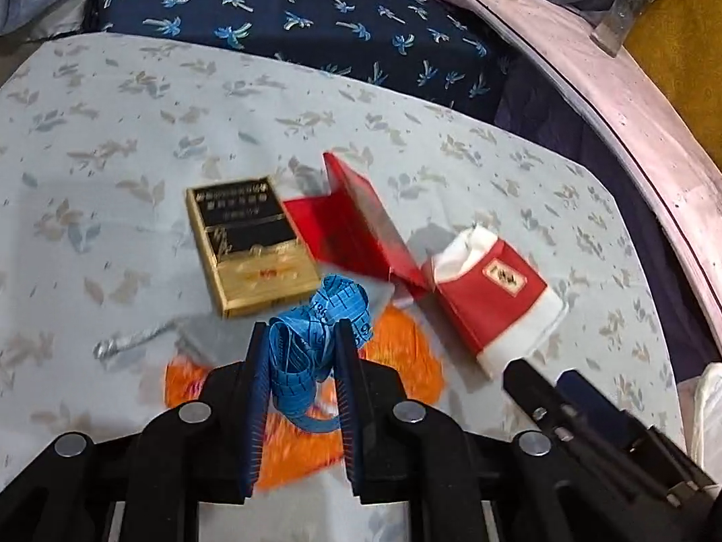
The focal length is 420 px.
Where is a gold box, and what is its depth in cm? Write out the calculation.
Location: (250, 253)
Edges: (200, 256), (295, 230)
Span in the image = sqrt((295 - 200)**2 + (256 - 230)**2) = 98 px
True span ~ 5.6 cm
Depth = focal length * true span / span in the image = 420 * 5.6 / 98 = 24.0 cm
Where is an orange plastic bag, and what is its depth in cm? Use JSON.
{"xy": [408, 354], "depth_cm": 20.5}
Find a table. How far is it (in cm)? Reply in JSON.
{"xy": [31, 193], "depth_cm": 23.3}
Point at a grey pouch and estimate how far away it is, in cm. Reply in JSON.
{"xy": [206, 331], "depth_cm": 18.4}
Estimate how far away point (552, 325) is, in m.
0.204
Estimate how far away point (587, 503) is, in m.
0.044
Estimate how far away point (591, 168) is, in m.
0.621
